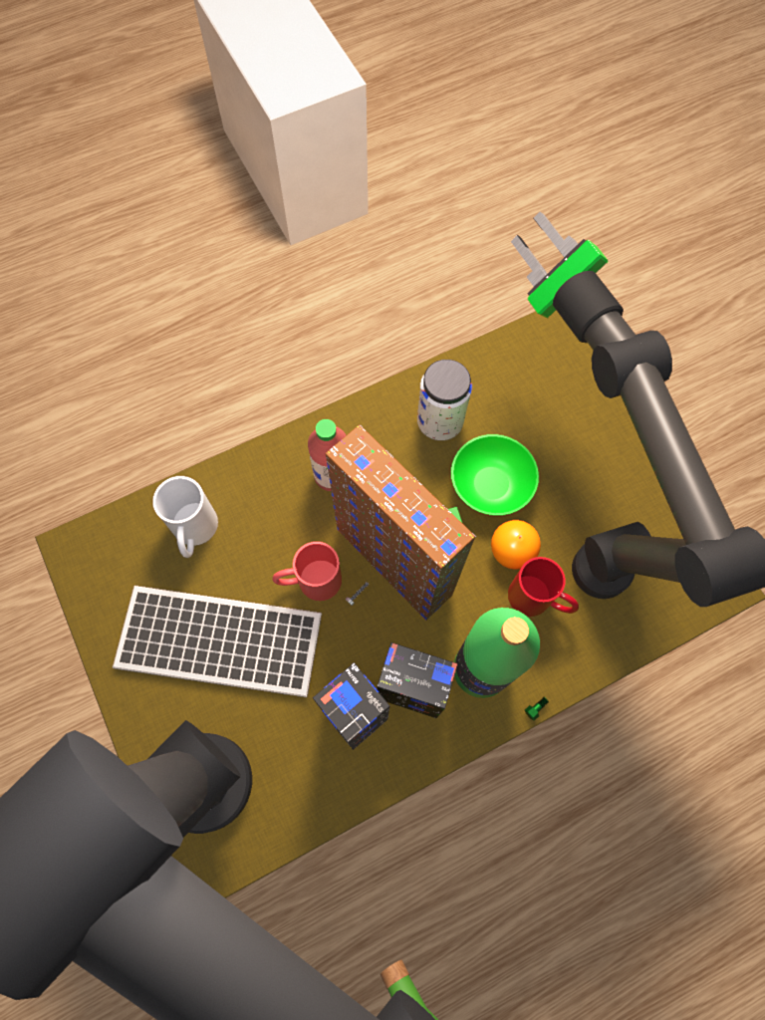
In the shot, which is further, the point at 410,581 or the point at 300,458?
the point at 300,458

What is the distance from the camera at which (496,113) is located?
2527mm

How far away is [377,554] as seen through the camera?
44.94 inches

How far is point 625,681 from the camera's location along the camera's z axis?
189.0cm

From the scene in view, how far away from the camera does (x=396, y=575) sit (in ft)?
3.722

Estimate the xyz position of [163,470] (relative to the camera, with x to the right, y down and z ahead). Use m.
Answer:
(-0.598, -0.108, 2.078)

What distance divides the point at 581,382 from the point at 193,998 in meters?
1.127

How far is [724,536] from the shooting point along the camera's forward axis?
0.847 metres

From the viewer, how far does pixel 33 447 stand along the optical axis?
2.099 meters

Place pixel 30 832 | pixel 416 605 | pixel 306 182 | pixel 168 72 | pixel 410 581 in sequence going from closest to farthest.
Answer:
pixel 30 832
pixel 410 581
pixel 416 605
pixel 306 182
pixel 168 72

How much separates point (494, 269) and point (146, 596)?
1.584 m

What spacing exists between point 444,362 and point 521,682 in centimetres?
51.3

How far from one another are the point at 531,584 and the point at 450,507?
18.2cm

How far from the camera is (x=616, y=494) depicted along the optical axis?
1.276m

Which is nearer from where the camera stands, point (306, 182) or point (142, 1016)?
point (142, 1016)

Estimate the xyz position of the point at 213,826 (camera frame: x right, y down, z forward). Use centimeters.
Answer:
(-23.7, 44.3, 106.3)

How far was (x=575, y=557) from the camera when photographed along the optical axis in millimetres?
1217
